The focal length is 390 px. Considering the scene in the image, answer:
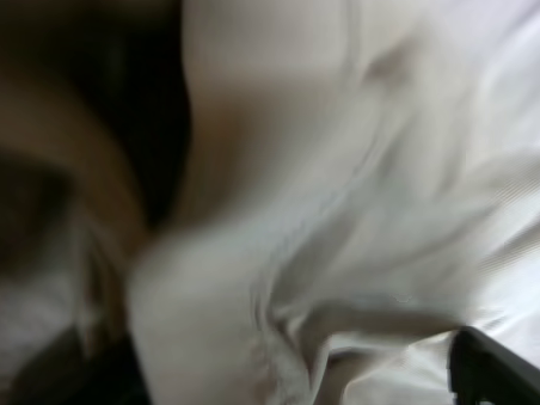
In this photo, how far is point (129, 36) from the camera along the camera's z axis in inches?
2.82

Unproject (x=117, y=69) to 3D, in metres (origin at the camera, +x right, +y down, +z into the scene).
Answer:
(-0.027, -0.024, 0.074)

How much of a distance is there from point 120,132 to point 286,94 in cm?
3.2

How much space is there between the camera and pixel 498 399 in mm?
69

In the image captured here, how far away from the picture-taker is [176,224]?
3.16 inches

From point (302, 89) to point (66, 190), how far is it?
1.89 inches

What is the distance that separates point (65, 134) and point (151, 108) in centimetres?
1.6

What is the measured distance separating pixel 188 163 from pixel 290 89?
0.03 metres

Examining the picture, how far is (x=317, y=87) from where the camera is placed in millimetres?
74

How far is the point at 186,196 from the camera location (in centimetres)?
8.0

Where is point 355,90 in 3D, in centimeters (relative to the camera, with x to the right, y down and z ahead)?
(1.7, -2.2, 7.6)

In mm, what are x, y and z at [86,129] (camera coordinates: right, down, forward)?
(-33, -13, 75)

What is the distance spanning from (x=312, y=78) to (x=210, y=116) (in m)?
0.02

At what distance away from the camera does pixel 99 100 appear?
0.07 m

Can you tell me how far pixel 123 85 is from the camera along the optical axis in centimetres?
7.4

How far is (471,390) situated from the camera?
80 millimetres

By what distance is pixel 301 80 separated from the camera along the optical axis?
0.07 meters
